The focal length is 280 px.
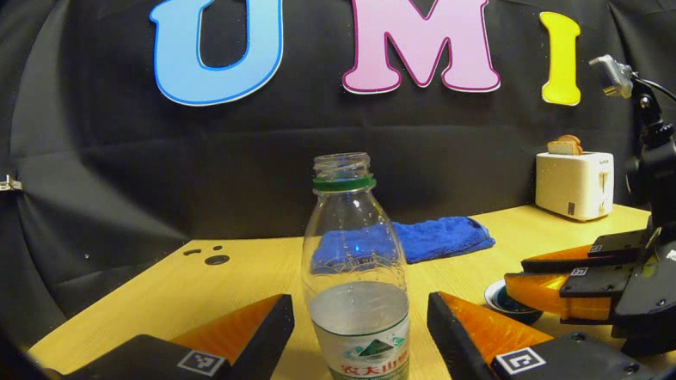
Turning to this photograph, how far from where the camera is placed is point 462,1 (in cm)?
43.6

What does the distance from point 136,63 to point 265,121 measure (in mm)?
369

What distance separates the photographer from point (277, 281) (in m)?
0.410

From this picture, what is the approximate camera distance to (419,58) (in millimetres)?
475

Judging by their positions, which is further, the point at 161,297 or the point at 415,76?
the point at 415,76

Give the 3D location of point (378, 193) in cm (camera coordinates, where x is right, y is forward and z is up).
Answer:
(8.6, 57.4, -0.8)

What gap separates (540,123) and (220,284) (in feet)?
2.654

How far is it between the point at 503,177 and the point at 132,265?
0.998 m

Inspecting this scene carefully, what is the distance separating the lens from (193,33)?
42.4cm

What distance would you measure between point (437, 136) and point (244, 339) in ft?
1.797

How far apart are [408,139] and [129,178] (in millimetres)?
651

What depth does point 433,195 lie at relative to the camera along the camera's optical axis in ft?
1.917

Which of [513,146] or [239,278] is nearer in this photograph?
[239,278]

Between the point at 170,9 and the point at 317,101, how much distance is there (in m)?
0.438

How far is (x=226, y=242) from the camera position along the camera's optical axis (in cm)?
60.0

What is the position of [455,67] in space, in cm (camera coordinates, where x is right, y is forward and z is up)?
(24.5, 48.7, 29.0)

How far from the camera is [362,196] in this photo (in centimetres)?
14.4

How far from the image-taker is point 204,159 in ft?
1.724

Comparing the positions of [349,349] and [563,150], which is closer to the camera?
[349,349]

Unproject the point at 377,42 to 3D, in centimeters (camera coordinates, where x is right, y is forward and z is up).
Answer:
(7.3, 46.0, 32.4)

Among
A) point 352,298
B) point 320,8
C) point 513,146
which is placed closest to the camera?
point 352,298

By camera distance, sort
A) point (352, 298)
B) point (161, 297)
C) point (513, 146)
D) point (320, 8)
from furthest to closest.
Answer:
point (513, 146) > point (320, 8) > point (161, 297) > point (352, 298)

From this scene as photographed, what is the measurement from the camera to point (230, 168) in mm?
536
